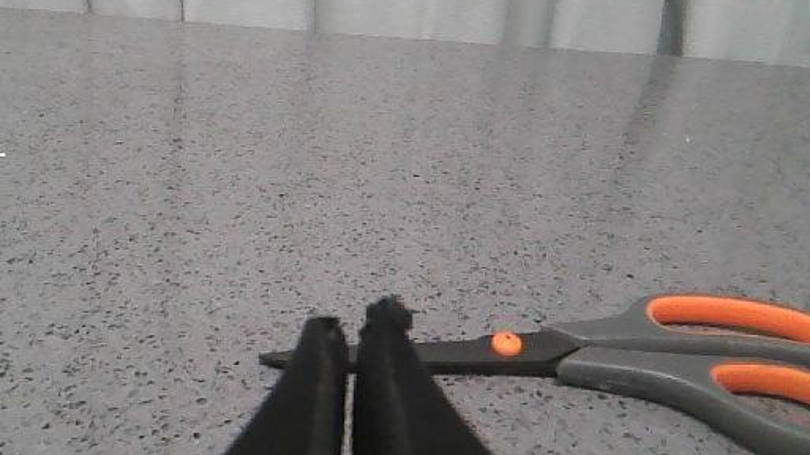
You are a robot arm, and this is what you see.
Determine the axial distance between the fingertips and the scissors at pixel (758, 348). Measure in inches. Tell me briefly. 5.0 inches forward.
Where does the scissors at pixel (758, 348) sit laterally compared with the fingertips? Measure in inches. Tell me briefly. Estimate: 5.5 inches right.
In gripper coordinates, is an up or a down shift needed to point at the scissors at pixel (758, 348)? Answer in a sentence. It's down in the gripper's frame.
